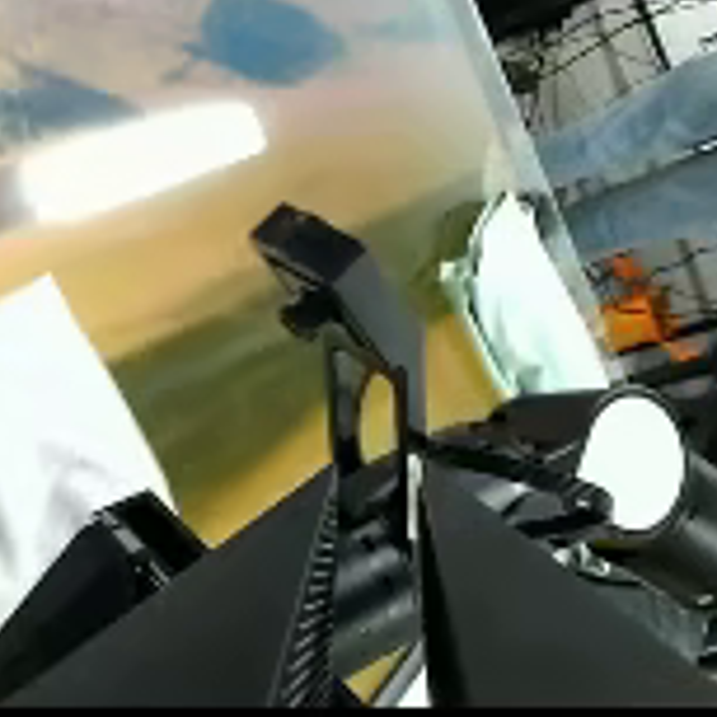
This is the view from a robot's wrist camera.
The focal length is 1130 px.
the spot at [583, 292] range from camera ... 120 centimeters
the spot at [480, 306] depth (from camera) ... 95 centimeters
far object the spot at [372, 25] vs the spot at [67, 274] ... The spot at [372, 25]
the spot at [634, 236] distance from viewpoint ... 221 centimeters
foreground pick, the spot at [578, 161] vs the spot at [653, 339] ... The spot at [578, 161]
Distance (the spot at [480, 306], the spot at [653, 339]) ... 187 centimeters
